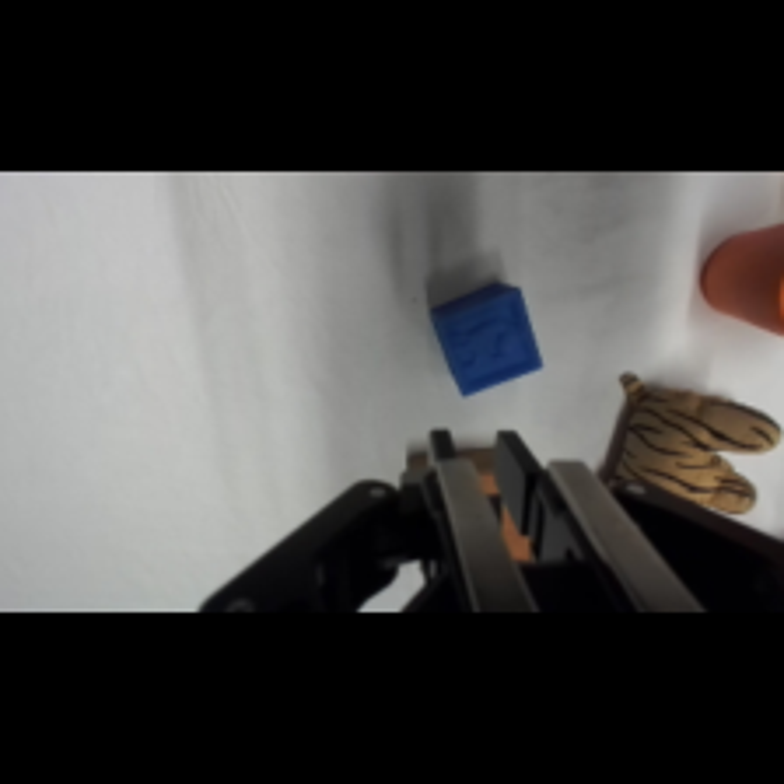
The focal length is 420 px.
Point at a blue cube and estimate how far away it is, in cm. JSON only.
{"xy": [484, 337], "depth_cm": 26.4}
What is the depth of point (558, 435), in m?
0.336
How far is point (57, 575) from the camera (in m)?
0.377
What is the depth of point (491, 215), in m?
0.290
